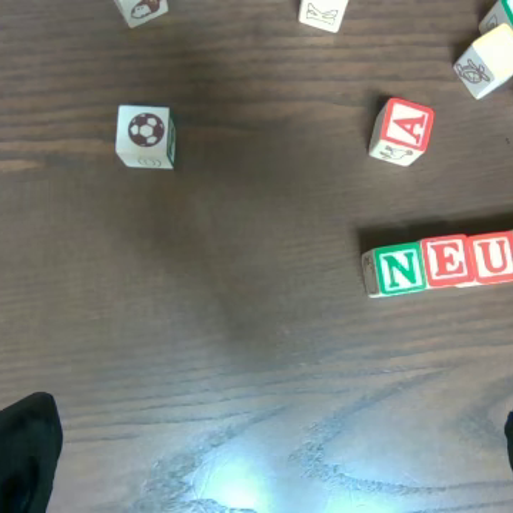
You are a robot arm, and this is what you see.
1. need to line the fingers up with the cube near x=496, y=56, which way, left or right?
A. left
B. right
B. right
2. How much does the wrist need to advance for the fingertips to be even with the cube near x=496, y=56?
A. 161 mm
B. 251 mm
B. 251 mm
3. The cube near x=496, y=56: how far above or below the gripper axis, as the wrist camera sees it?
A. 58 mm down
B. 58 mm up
B. 58 mm up
